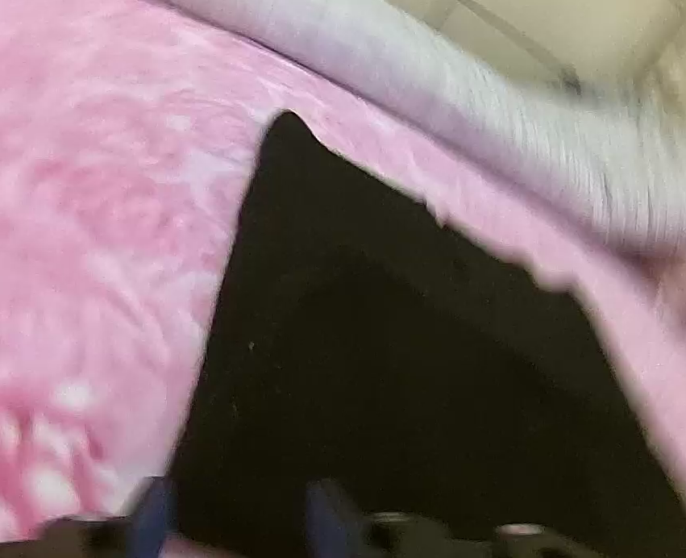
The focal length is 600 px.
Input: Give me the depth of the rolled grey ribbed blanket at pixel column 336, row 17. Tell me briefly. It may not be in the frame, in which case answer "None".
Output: I'd estimate 0.805 m.
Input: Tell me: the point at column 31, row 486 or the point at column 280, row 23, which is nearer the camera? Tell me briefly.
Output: Should be the point at column 31, row 486.
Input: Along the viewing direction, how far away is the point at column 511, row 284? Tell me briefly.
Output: Depth: 0.570 m.
